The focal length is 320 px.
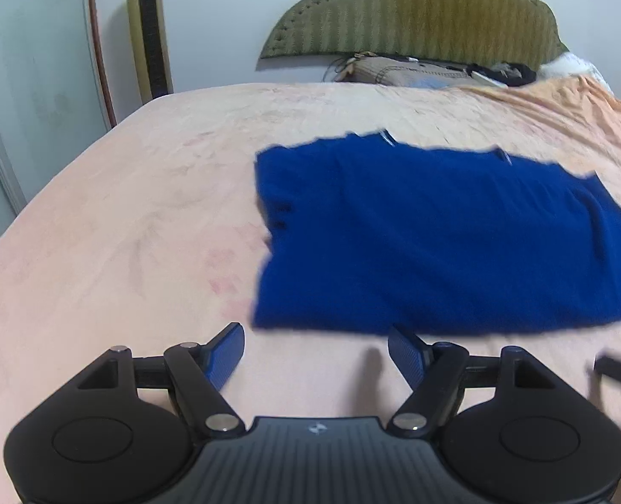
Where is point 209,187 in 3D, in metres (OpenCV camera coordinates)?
(-0.102, -0.065, 0.308)

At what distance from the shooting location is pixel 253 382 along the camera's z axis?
6.28 inches

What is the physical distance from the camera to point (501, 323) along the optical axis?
6.94 inches

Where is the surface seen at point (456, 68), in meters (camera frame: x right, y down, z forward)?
(0.690, -0.879, 1.232)

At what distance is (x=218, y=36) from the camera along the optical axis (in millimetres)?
1100

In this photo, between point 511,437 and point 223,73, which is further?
point 223,73

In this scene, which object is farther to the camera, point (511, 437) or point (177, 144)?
point (177, 144)

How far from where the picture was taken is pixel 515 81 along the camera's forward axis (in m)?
0.926

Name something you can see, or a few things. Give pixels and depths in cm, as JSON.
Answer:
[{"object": "blue garment", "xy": [449, 241], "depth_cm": 23.2}, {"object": "headboard", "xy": [419, 11], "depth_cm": 111.6}]

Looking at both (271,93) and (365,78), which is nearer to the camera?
(271,93)

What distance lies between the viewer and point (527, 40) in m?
1.230

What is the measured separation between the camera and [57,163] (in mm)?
799

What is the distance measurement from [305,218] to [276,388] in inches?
4.95

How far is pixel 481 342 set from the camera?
17.5 cm

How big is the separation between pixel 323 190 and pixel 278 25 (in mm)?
1236

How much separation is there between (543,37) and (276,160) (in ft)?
6.827

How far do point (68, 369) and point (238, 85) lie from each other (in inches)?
26.35

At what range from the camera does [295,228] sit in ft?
0.755
